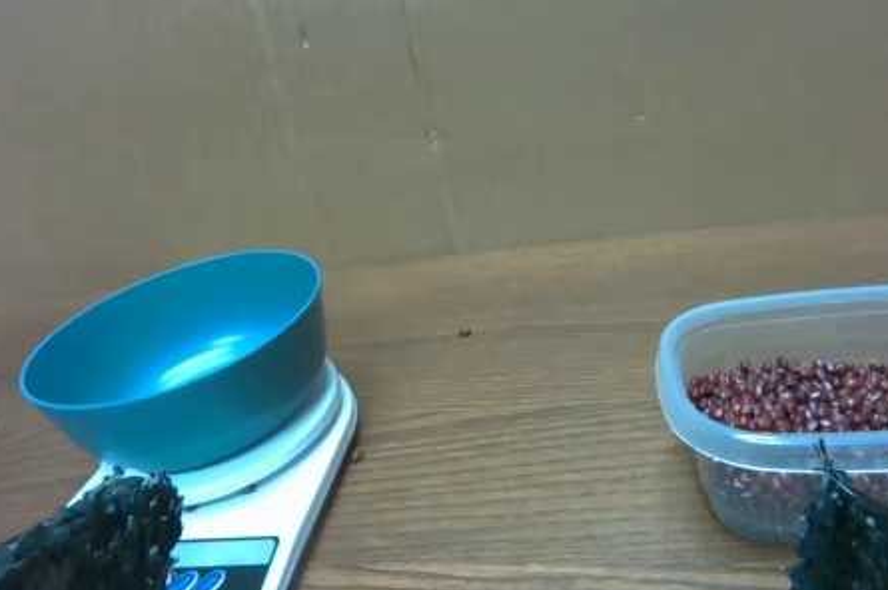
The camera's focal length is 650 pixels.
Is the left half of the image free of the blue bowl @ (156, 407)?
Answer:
no
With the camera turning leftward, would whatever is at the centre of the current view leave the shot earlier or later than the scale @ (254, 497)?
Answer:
earlier
